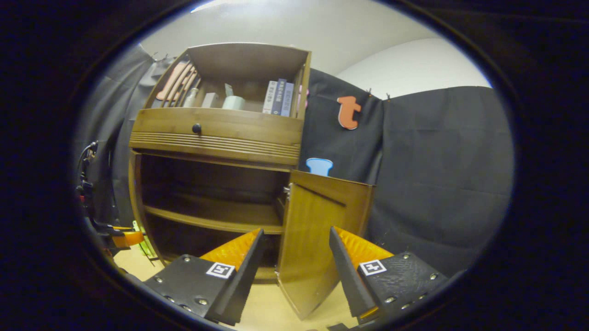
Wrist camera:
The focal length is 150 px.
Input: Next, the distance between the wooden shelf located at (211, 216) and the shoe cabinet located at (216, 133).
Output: approx. 31.5 cm
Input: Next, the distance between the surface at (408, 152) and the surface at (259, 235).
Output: approx. 100.1 cm
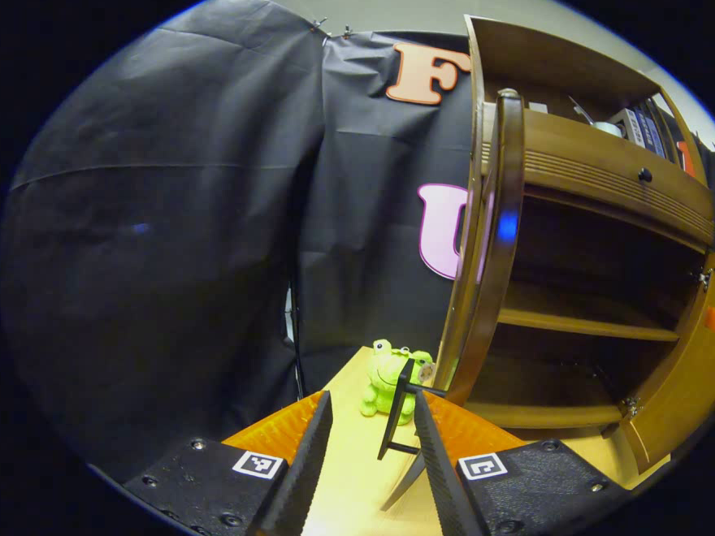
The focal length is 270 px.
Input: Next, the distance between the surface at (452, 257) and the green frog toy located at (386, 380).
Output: approx. 40.4 cm
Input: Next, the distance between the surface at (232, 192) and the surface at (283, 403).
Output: approx. 73.5 cm
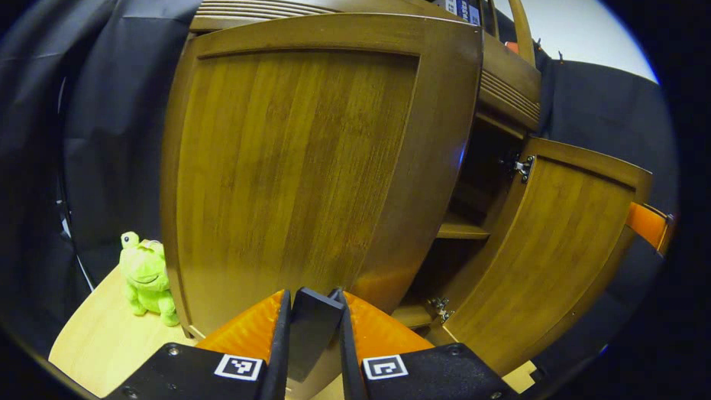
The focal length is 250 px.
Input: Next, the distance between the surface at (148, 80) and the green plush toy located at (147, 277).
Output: approx. 50.8 cm
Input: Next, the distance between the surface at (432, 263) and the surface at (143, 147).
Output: approx. 81.0 cm
